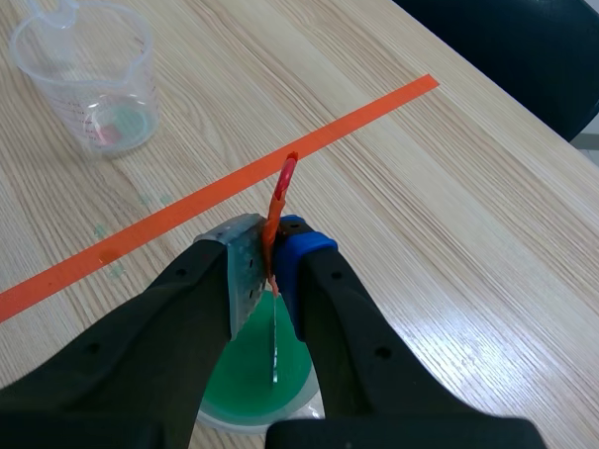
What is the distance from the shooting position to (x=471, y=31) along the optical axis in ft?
1.536

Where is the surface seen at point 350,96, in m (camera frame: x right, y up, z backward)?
(0.054, 0.134, -0.401)

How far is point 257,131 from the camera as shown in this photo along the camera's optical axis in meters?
0.364

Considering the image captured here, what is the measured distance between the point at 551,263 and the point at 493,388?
130 mm

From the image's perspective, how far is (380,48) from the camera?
0.444m

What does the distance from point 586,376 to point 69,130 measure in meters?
0.445

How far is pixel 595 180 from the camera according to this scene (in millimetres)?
389

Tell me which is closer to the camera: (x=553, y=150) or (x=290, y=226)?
(x=290, y=226)

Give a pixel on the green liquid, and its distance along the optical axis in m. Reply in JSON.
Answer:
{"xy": [266, 372], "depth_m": 0.251}

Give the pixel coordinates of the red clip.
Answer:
[282,197]

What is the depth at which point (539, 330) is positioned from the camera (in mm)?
304

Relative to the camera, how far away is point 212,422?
240mm

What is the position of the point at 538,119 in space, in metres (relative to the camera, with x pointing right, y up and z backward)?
(0.266, 0.118, -0.422)

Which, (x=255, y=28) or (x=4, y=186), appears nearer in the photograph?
(x=4, y=186)

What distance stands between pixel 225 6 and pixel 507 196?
14.71 inches

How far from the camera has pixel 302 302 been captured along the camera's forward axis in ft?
0.358

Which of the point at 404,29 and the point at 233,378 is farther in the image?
the point at 404,29

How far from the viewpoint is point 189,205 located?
0.318m

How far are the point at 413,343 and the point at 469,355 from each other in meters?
0.044
